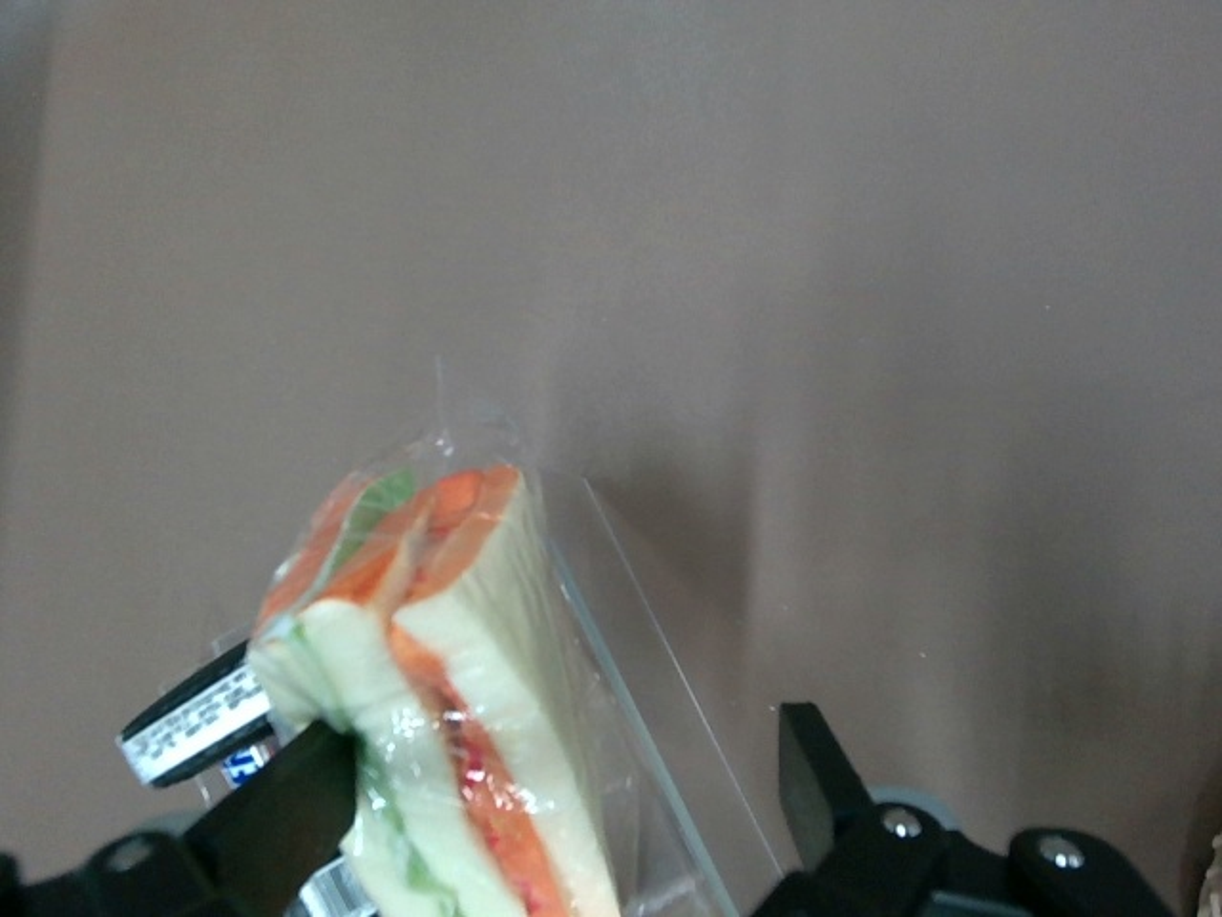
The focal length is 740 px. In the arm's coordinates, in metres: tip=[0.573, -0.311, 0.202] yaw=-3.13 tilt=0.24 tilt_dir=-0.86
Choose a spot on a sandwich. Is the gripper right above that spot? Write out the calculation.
Sandwich: at (449, 709)
Where the gripper would land: (573, 712)
Error right in the picture ≈ -0.016 m
Error up in the picture ≈ 0.008 m
Picture right, in the arm's axes = (cos(yaw), sin(yaw)) = (cos(-3.13), sin(-3.13)) = (-1.000, -0.012)
Picture up, in the arm's axes = (-sin(yaw), cos(yaw)) = (0.012, -1.000)
Move = error right × picture right + error up × picture up = -0.016 × (-1.000, -0.012) + 0.008 × (0.012, -1.000) = (0.016, -0.008) m
Goal = tip + move = (0.573, -0.311) + (0.016, -0.008) = (0.589, -0.319) m
Length of the move = √(0.016² + (-0.008)²) = 0.018 m
Lined up (within 0.02 m)? 0.018 < 0.02, so yes
